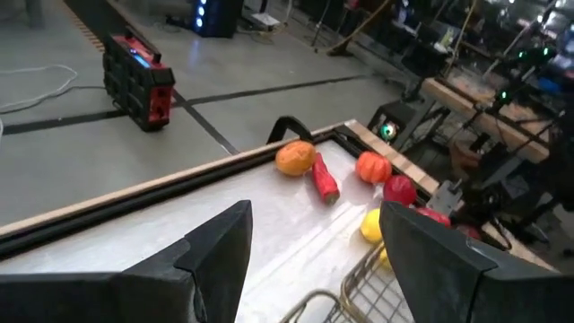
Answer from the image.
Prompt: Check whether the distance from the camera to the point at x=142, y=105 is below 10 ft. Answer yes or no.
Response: yes

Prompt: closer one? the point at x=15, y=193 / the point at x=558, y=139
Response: point at x=15, y=193

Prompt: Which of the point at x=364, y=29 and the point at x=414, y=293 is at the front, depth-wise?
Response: point at x=414, y=293

